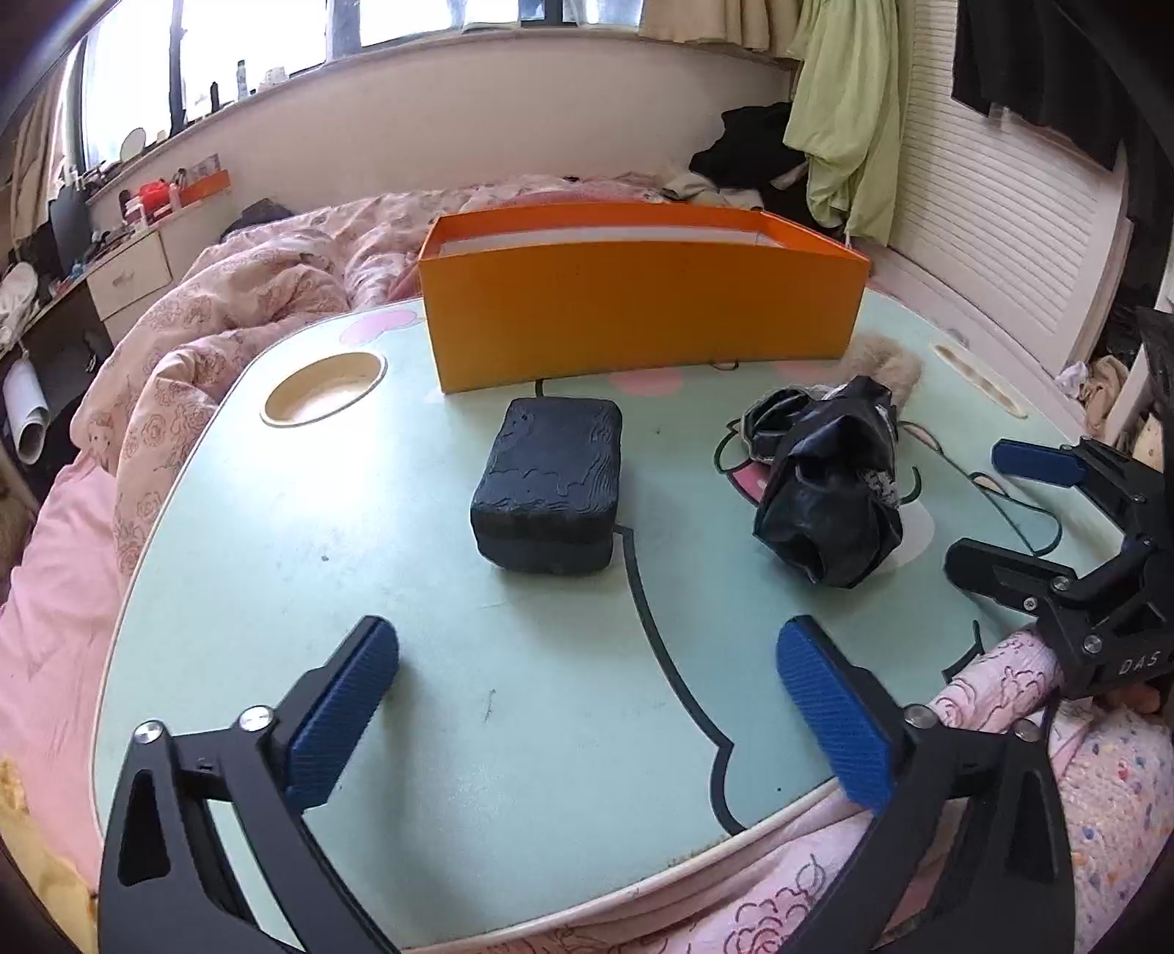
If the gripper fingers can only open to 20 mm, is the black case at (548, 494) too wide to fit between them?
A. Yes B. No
A.

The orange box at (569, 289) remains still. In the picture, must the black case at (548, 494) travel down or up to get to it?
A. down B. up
B.

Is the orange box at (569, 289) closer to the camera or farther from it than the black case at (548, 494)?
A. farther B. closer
A.

